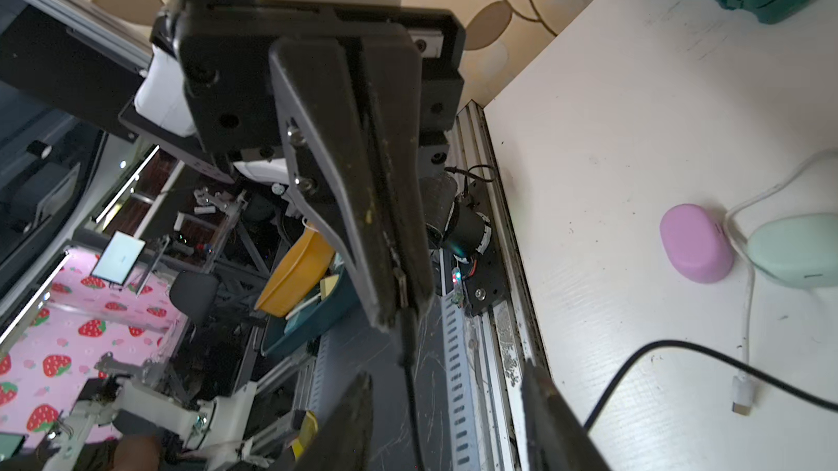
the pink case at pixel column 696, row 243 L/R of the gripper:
right
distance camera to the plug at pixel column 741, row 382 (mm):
232
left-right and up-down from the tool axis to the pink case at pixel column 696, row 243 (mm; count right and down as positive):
[+195, +66]
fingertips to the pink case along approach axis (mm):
166
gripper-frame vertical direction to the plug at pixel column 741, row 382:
down
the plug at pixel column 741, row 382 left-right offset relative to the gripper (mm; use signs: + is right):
+197
